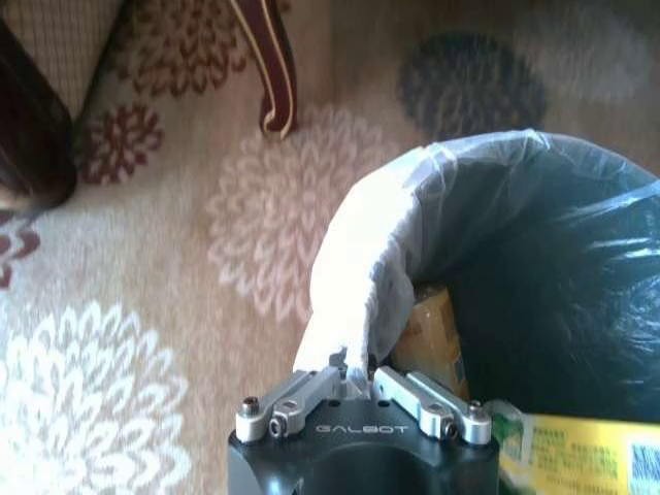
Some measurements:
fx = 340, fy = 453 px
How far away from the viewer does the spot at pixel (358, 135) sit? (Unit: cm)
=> 78.2 cm
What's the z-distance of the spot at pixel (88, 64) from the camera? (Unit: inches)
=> 30.4 in
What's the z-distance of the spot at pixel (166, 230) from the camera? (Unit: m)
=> 0.676 m
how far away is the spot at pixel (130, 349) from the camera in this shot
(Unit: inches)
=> 24.4 in
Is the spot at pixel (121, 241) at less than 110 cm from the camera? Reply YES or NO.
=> YES
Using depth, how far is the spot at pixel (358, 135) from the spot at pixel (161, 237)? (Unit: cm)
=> 45.5 cm
